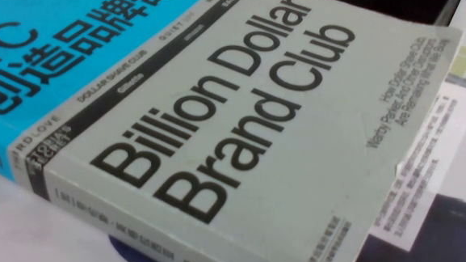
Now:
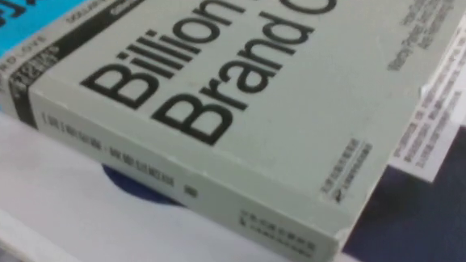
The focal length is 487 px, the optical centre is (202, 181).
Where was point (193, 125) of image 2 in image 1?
[191, 203]
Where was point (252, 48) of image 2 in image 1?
[245, 126]
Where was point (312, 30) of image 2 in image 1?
[299, 107]
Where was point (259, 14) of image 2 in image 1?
[252, 91]
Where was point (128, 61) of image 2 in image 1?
[133, 140]
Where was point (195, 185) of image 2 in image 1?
[193, 261]
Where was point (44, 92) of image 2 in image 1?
[58, 171]
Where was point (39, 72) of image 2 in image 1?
[53, 151]
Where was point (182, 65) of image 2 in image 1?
[181, 143]
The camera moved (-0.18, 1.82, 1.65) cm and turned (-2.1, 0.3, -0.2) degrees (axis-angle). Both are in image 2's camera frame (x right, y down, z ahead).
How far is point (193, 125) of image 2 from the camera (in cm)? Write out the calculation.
In image 1: (191, 203)
Lens distortion: small
Corrected for the turn = (191, 203) rotated by (2.1, -0.3, 0.2) degrees = (188, 185)
Parallax in y = 185 - 125 = 60 px
Pixels from centre = 185 - 181 = 4 px
Depth = (focal length * move down - pixels from centre * move ahead) / parallax = (487 * 1.82 - 4 * 1.65) / 60 = (886.34 - 6.6) / 60 = 879.74 / 60 = 14.7 cm
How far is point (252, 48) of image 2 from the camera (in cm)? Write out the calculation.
In image 1: (245, 126)
Lens distortion: small
Corrected for the turn = (245, 126) rotated by (2.1, -0.3, 0.2) degrees = (243, 108)
Parallax in y = 108 - 48 = 60 px
Pixels from centre = 108 - 181 = -73 px
Depth = (focal length * move down - pixels from centre * move ahead) / parallax = (487 * 1.82 - (-73) * 1.65) / 60 = (886.34 - (-120.45)) / 60 = 1006.79 / 60 = 16.8 cm
